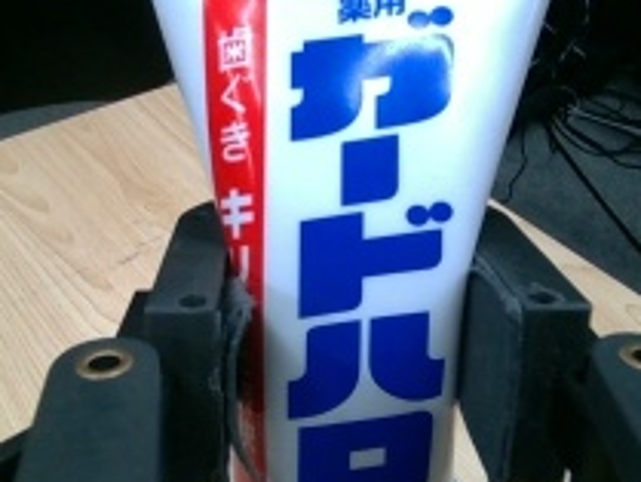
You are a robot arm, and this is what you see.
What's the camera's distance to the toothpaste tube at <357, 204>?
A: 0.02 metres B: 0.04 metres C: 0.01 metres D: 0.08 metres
D
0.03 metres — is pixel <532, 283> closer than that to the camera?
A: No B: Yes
A
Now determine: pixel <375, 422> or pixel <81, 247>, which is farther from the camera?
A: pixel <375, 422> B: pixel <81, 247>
B
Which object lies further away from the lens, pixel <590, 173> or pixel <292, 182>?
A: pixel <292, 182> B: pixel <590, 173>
B
